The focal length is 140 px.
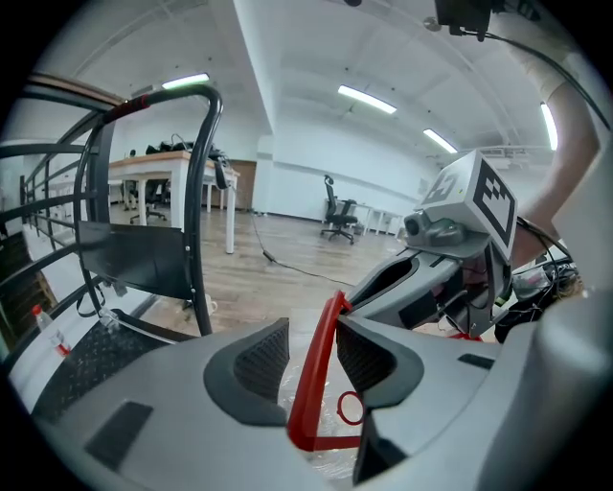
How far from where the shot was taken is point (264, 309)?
0.763 metres

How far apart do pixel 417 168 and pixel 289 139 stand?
412.4cm

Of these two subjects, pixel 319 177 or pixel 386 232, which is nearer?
pixel 319 177

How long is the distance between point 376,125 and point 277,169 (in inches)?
122.43

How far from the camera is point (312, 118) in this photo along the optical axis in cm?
314.7

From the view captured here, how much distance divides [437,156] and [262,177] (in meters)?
5.610

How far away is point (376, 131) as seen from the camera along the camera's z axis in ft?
11.177

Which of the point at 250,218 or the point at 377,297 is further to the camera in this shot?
the point at 250,218

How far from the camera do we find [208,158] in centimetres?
64.2

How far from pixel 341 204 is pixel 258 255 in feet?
8.273

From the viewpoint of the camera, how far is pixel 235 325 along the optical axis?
609mm

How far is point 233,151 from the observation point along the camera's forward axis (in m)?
3.243

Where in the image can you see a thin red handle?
[322, 357]

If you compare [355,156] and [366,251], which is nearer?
[366,251]

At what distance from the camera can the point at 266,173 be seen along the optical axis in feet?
11.384

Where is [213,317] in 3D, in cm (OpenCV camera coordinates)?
(-50.2, 36.4, 61.0)

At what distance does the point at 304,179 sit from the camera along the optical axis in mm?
3772

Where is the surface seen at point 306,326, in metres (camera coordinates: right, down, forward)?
(-0.034, 0.421, 0.704)
